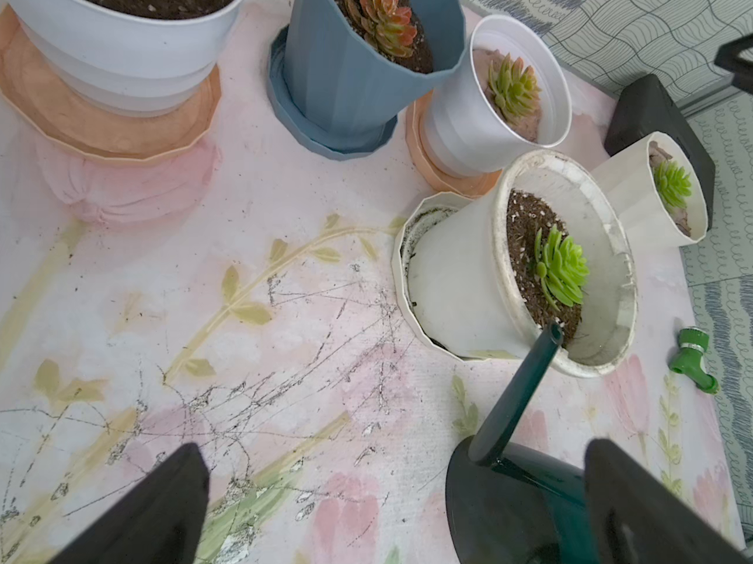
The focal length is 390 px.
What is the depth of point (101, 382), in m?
0.245
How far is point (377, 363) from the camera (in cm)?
34.8
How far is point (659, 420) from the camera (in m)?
0.557
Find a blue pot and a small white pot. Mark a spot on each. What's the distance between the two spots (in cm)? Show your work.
Blue pot: at (351, 88), depth ≈ 30.0 cm
Small white pot: at (471, 142), depth ≈ 36.8 cm
Difference across the image ≈ 10.7 cm
Depth difference = 36.8 − 30.0 = 6.8 cm
Total distance = √(difference across the image² + depth difference²) = √(10.7² + 6.8²) = 12.7 cm
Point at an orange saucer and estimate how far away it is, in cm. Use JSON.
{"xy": [97, 135], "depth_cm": 27.7}
